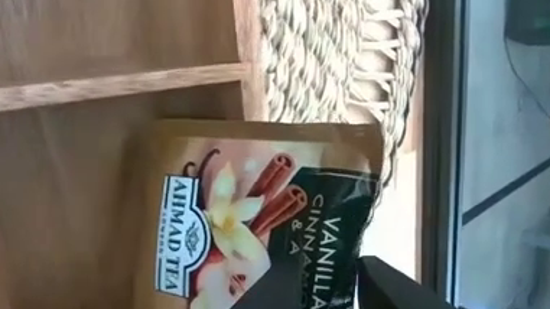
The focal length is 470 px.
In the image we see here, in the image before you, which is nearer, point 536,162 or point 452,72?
point 452,72

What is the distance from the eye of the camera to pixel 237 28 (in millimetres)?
121

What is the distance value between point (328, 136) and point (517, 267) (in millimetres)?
3207

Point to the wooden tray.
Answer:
(81, 28)

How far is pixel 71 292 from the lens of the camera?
0.439 ft

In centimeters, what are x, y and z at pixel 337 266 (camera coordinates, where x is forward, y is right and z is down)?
(10.1, 1.4, 2.5)

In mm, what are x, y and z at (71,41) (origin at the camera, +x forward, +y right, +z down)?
(134, -57, -31)

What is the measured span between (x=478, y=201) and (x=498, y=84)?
0.587 m

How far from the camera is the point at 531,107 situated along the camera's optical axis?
2674 mm

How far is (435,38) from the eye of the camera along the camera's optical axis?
11.14 inches

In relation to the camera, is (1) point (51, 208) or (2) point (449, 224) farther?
(2) point (449, 224)

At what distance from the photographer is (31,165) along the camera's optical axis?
127 mm

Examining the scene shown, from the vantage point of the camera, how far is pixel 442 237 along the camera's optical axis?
0.313 metres

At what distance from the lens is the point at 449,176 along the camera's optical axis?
296mm

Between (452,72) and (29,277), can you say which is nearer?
(29,277)

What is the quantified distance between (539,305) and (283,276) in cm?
372.8

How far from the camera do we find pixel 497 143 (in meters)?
2.404

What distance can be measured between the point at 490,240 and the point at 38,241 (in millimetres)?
2719
